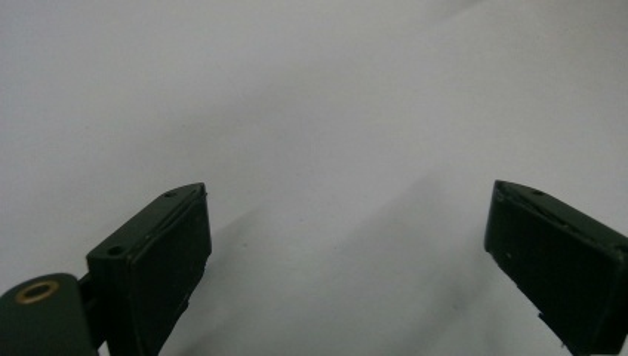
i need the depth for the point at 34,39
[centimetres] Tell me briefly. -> The camera is 15.1 cm from the point at 34,39.
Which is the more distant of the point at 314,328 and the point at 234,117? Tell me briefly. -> The point at 234,117.
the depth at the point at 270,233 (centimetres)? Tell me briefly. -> That's 11.2 cm.
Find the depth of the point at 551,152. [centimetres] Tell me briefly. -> Maybe 13.3 cm.
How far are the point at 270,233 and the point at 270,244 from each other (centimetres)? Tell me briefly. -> Estimated: 0.4 cm.
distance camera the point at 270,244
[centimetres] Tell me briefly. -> The camera is 11.0 cm from the point at 270,244.
